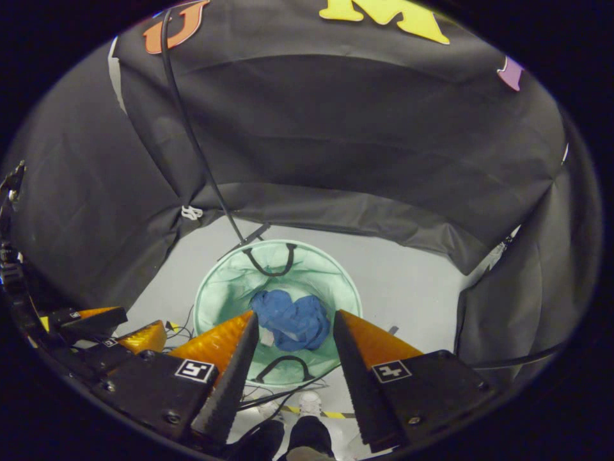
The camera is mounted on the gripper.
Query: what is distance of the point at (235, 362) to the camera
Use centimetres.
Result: 7.9
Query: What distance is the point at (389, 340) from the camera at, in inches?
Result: 3.9
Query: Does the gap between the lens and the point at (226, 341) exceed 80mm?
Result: yep
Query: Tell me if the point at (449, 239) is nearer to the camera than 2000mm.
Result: yep
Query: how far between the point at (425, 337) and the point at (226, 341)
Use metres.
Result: 0.861
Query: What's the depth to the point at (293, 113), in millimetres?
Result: 495
